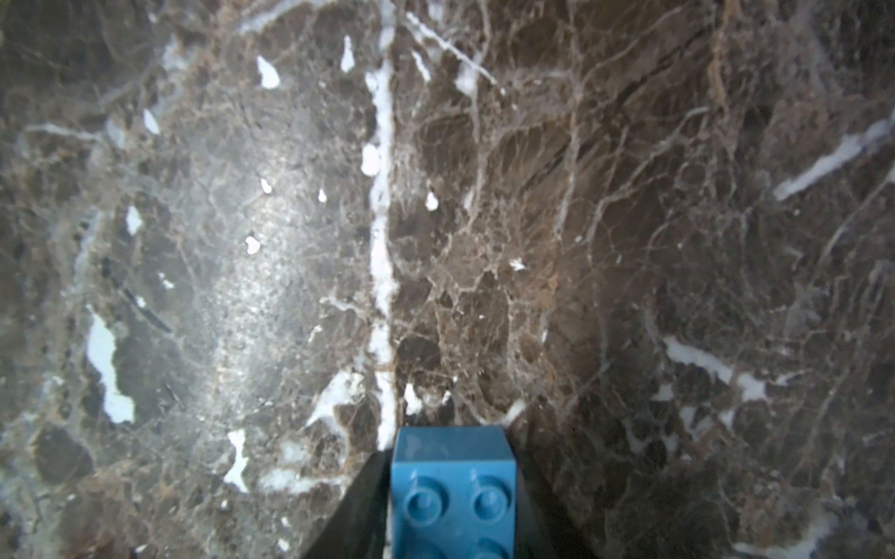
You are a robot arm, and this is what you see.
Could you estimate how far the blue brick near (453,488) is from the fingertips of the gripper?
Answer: 18 millimetres.
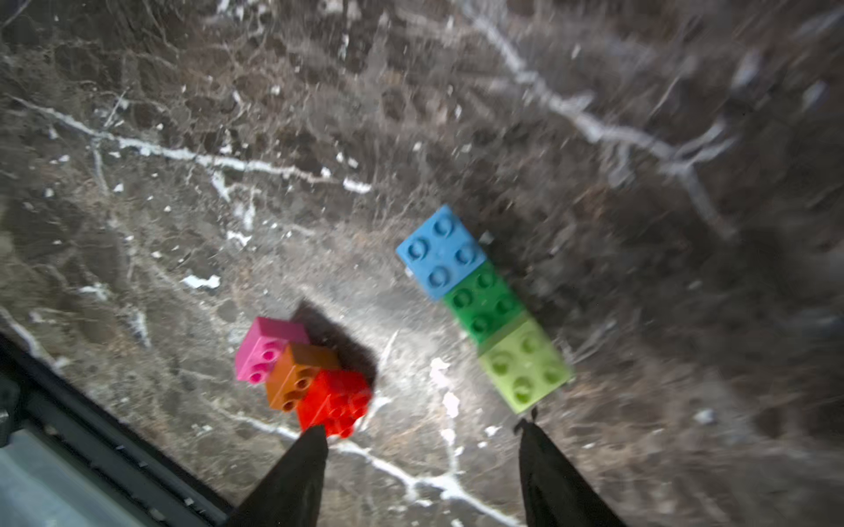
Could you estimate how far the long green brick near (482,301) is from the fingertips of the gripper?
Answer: 81 millimetres.
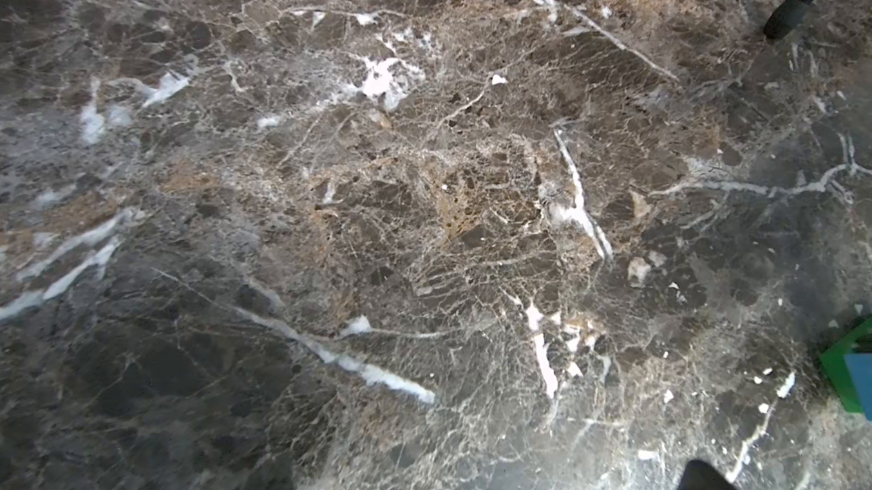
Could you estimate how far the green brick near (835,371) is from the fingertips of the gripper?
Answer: 251 millimetres.
